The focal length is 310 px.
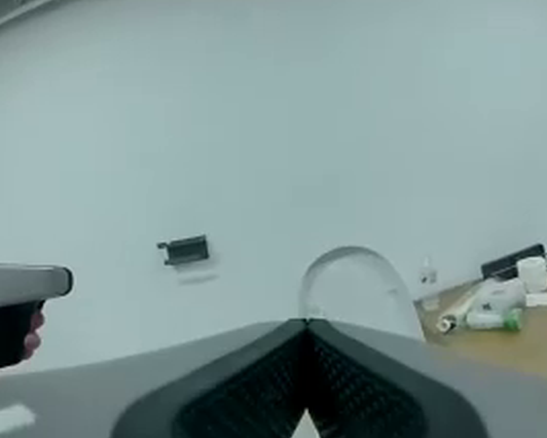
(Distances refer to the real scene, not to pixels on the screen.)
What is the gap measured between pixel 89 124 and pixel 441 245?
162.7 centimetres

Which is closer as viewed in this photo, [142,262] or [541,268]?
[541,268]

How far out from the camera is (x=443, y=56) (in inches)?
44.90

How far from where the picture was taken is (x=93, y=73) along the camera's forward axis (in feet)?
4.281

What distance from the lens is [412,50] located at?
115.5 cm

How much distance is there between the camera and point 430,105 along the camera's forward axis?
1151 millimetres

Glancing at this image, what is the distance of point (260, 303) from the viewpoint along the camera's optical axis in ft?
4.048

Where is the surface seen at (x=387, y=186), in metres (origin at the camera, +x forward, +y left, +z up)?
(1.176, -0.454, 0.125)

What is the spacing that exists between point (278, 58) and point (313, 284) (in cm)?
93.0

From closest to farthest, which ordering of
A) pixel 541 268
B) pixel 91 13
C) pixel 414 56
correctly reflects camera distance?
pixel 541 268, pixel 414 56, pixel 91 13

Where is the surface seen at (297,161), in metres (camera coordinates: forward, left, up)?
(1.212, -0.091, 0.227)

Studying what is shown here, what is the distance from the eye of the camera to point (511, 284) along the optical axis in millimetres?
861

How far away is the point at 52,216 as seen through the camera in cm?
132.6

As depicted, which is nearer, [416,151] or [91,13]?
[416,151]

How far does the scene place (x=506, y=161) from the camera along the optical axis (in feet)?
3.665

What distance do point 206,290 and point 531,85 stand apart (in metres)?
1.762

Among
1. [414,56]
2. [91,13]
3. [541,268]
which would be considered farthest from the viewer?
[91,13]

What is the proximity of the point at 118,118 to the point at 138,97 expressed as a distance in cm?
13.0

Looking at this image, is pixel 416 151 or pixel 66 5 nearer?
pixel 416 151

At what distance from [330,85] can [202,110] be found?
1.798ft

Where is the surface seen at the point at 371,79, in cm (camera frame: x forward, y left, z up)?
(117.6, -40.6, 58.9)

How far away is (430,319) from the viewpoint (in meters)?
0.965

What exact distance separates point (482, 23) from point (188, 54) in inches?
56.30
